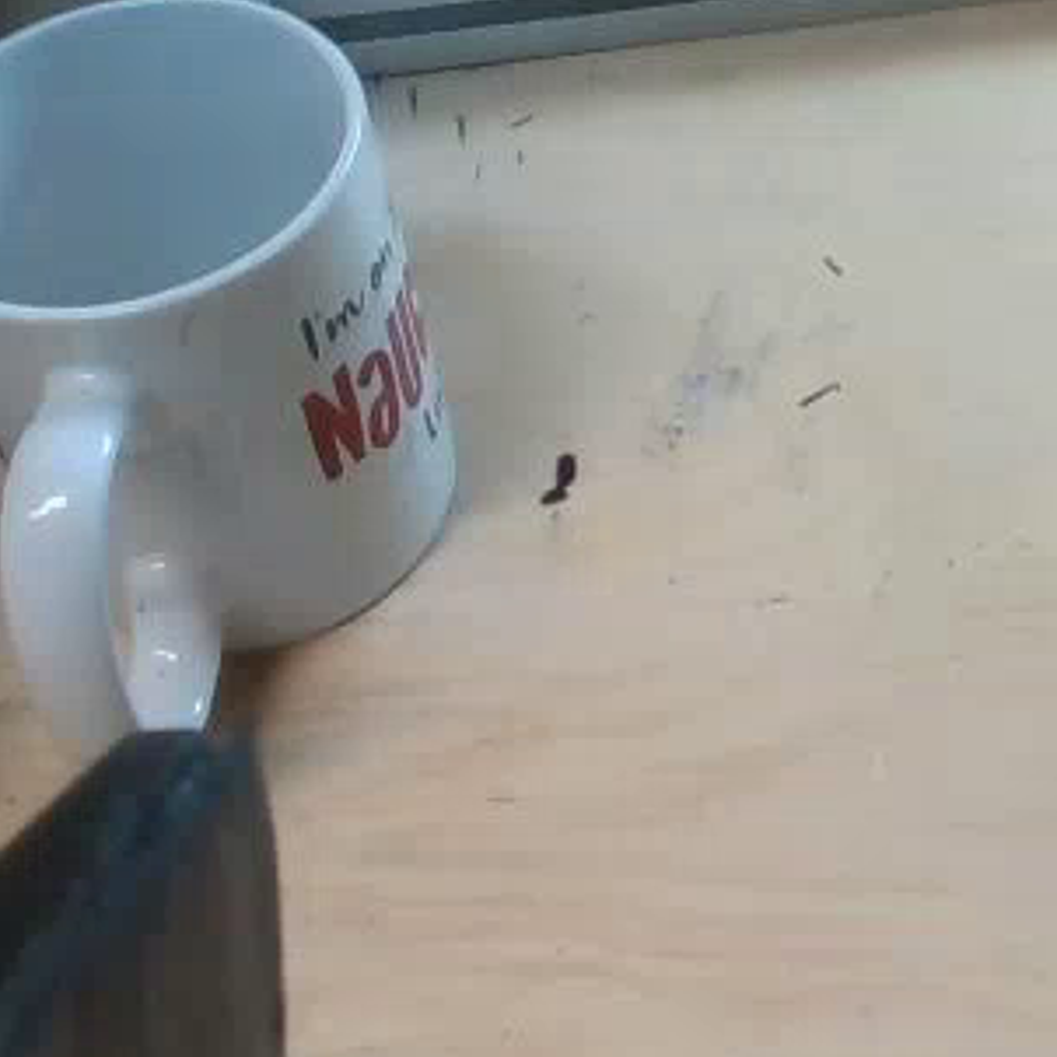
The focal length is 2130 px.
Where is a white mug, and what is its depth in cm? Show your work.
Position in the image: (145, 239)
Edge pixels: (72, 11), (277, 640)
Size in pixels = sqrt((277 - 72)**2 + (640 - 11)**2) = 662 px
Real size ~ 12.0 cm
Distance from the camera = focal length * real size / size in pixels = 2130 * 12.0 / 662 = 38.6 cm
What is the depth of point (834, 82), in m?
0.499
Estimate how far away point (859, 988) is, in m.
0.348
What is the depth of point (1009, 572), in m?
0.401
